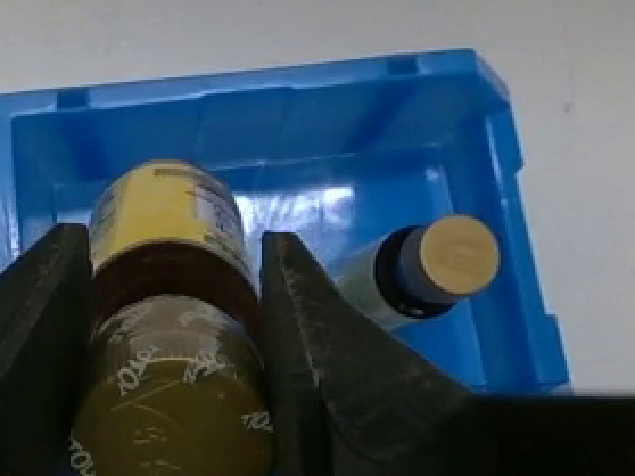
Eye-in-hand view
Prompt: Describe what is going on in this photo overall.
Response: Dark gripper fingers are on either side of a brown jar or bottle with a yellow label and a printed seal over its cap. Below is a blue bin on a pale surface, with another container inside that has a tan, round top and a dark band.

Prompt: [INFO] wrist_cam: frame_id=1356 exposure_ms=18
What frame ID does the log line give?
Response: 1356

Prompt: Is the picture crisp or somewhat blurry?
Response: Somewhat blurry

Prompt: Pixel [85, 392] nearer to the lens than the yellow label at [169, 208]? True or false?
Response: True

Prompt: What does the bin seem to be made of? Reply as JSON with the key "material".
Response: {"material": "plastic"}

